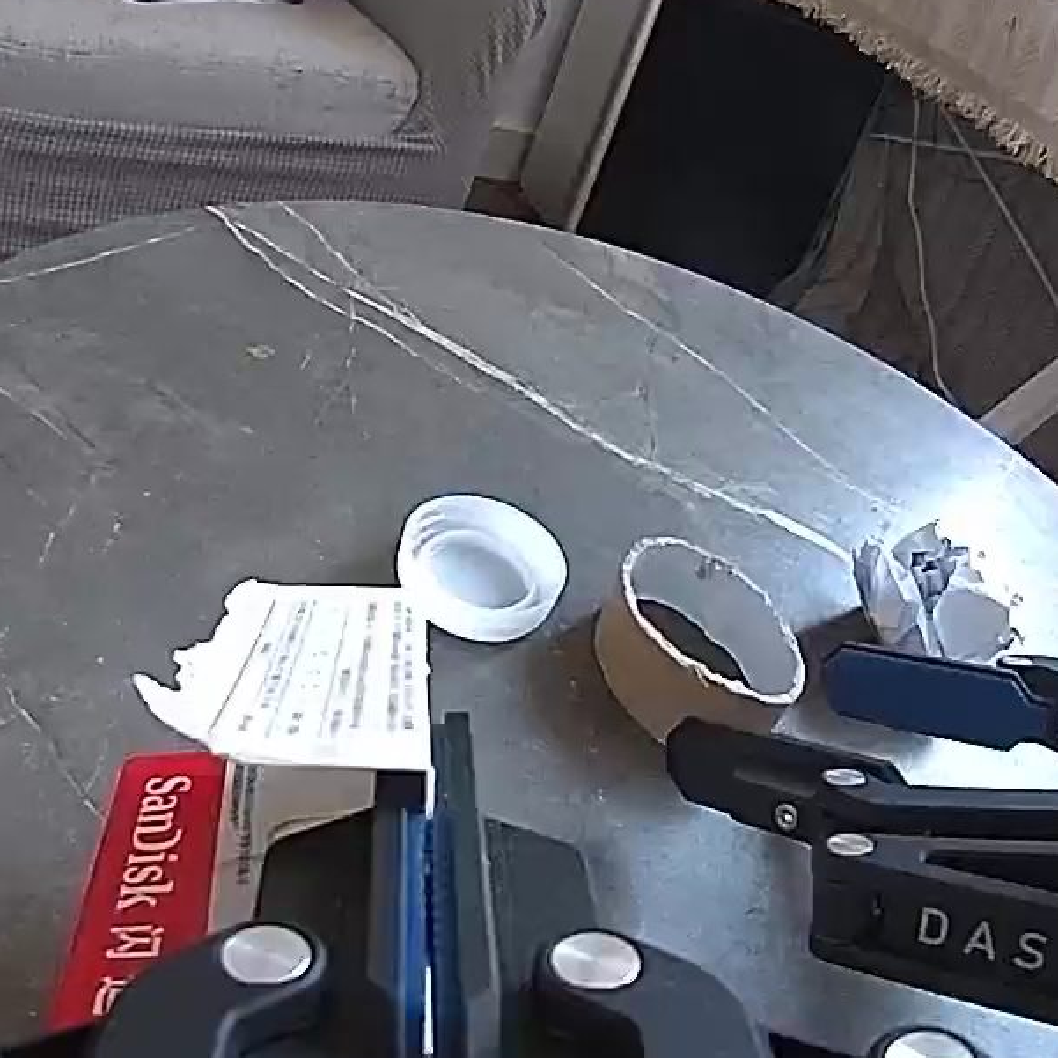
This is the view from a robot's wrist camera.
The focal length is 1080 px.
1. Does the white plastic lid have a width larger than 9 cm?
No
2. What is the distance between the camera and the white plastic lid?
26.7 cm
